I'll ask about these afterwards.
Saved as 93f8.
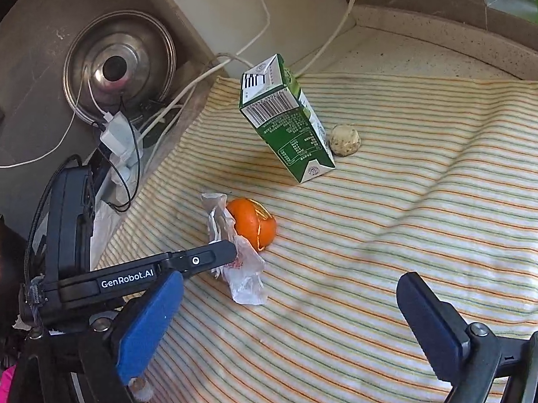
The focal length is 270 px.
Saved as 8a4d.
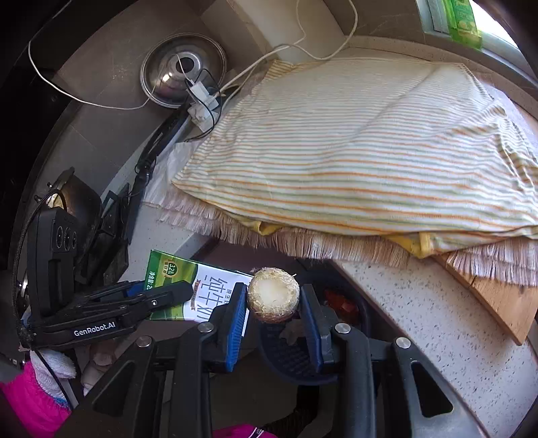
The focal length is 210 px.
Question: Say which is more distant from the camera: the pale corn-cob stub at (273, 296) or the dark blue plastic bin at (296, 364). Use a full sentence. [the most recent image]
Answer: Checking the pale corn-cob stub at (273, 296) against the dark blue plastic bin at (296, 364), the farther from the camera turns out to be the dark blue plastic bin.

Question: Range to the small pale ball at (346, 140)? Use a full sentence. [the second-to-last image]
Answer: The camera is separated from the small pale ball at (346, 140) by 24.6 cm.

